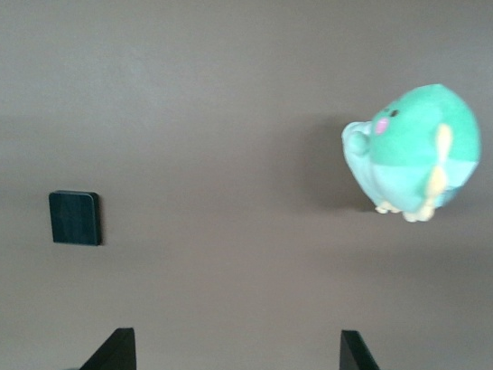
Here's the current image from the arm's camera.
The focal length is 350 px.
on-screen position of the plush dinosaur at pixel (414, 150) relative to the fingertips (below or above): above
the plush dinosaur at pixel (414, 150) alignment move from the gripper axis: 15.3 centimetres right, 9.7 centimetres up
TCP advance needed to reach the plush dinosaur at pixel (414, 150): 17.3 centimetres
